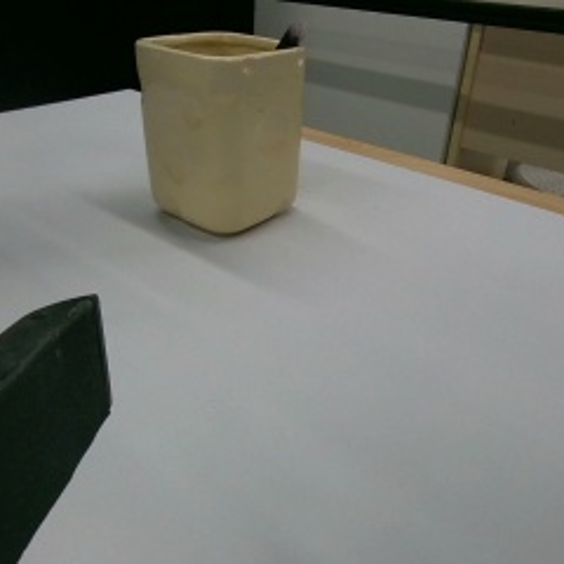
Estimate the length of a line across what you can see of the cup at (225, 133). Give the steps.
Real size ≈ 9.7 cm
Endpoints: (144, 133), (299, 133)
Size in the image = 299 - 144 = 155 px
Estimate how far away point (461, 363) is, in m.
0.239
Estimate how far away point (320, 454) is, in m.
0.190
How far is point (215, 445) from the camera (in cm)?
19.2
